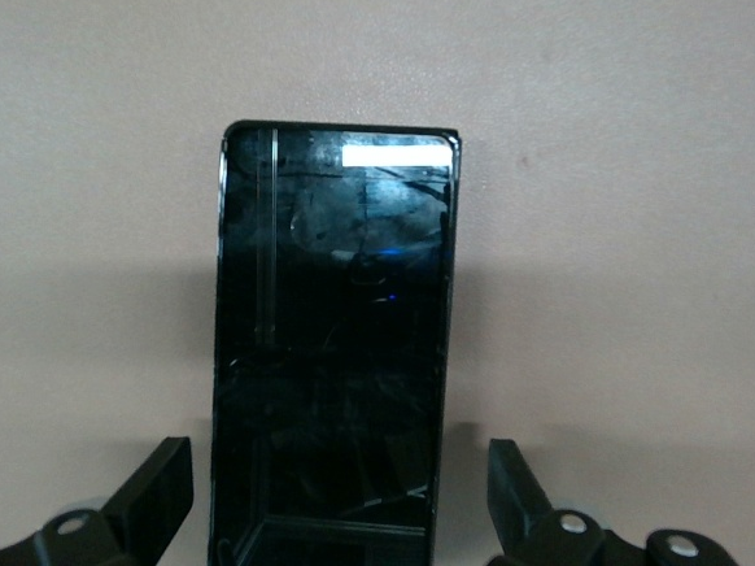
Give me the depth of the black phone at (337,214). Roughly is fine. Tell me briefly.
14 cm, roughly.
vertical offset of the black phone from the tool axis in the tool frame? Roughly is fine. Tell me briefly.
8 cm up in the wrist view.
